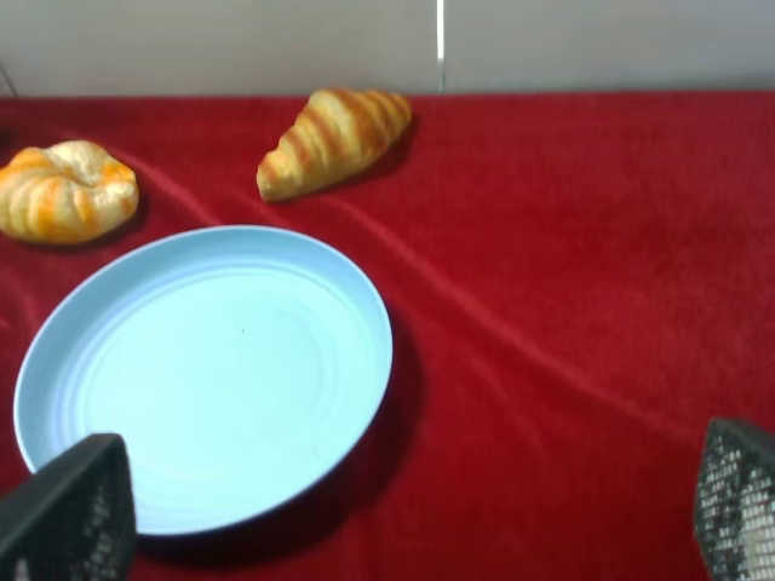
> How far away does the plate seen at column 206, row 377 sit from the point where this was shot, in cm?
46.8
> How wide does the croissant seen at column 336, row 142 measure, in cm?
7.6
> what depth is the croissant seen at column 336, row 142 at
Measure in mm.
575
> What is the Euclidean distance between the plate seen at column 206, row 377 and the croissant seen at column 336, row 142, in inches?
8.5
